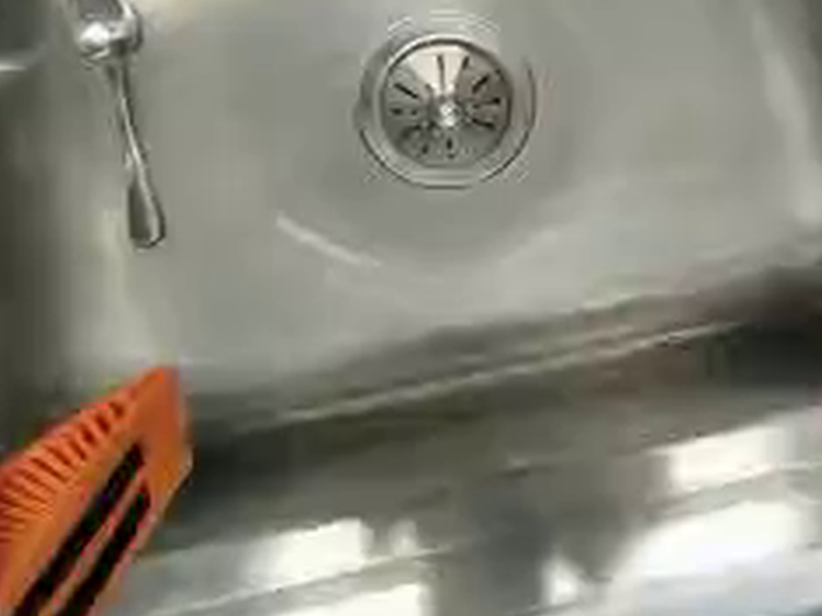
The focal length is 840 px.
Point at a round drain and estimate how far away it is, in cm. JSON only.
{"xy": [442, 103], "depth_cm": 53.4}
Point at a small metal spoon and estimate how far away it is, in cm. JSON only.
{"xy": [120, 96], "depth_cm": 51.7}
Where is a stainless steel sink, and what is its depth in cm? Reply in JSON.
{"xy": [683, 54], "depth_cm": 54.0}
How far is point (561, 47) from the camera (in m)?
0.541
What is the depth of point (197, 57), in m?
0.528
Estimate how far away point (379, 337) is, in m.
0.498
